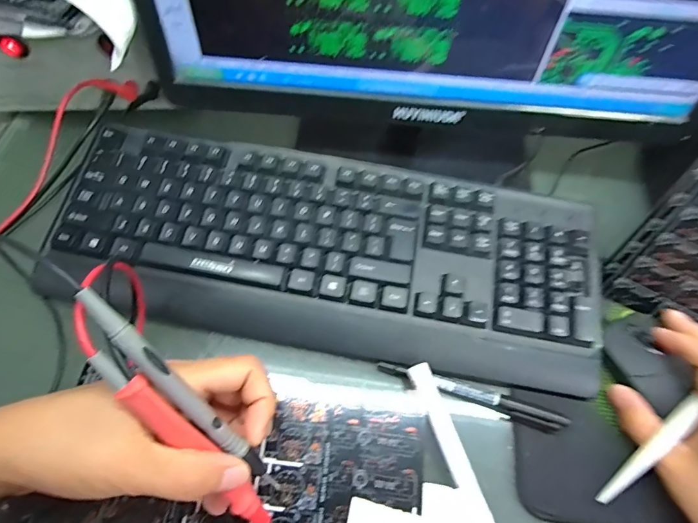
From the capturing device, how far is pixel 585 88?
322 millimetres

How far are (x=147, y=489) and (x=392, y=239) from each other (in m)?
0.226

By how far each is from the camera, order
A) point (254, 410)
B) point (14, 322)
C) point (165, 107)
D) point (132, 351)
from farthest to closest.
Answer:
point (14, 322)
point (165, 107)
point (254, 410)
point (132, 351)

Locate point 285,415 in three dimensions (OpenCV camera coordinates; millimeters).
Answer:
(-40, 99, 268)

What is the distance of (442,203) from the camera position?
35.1 cm

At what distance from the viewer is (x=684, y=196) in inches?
11.74

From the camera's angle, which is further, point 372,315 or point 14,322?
point 14,322

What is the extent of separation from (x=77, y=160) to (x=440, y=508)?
0.399 meters

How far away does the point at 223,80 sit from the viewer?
340 millimetres

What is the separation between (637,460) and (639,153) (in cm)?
31.4

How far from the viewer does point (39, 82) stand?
1.278 feet

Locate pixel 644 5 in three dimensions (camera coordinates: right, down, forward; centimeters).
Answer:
(19.3, -16.7, 27.3)

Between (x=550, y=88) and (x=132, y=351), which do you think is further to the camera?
(x=550, y=88)

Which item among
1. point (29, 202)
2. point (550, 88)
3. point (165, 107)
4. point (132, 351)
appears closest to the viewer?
point (132, 351)

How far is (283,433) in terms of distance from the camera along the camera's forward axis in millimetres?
262

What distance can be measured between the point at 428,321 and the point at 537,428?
0.110 meters

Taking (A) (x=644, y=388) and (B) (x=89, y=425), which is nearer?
(B) (x=89, y=425)

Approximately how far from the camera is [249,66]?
0.328 metres

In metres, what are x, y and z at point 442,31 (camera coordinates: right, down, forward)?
(0.067, -0.163, 0.297)

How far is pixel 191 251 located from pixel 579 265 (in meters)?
0.313

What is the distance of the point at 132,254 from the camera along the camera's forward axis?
12.74 inches

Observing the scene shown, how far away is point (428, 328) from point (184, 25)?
0.293 m

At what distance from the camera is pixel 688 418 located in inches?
10.71
